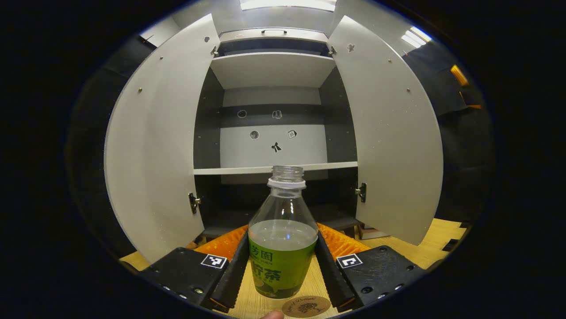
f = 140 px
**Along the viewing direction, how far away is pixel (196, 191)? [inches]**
11.7 inches.

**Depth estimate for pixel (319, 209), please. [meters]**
0.490 meters.

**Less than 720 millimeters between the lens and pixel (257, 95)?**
Yes.

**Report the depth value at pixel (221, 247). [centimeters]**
9.0 centimeters.

